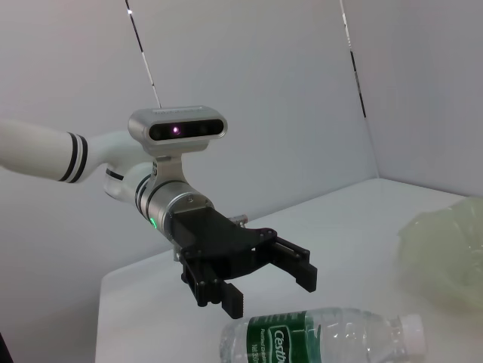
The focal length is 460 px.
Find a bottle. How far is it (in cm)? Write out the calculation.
Location: (330, 334)
Edge pixels: (222, 335), (423, 335)
Apparent size = 423 - 222 = 201 px
Physical size ≈ 17.5 cm
Distance from the camera = focal length · physical size / apparent size = 460 · 17.5 / 201 = 40.0 cm
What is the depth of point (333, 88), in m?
0.92
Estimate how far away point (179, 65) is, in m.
0.84
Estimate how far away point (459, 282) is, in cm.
49.7
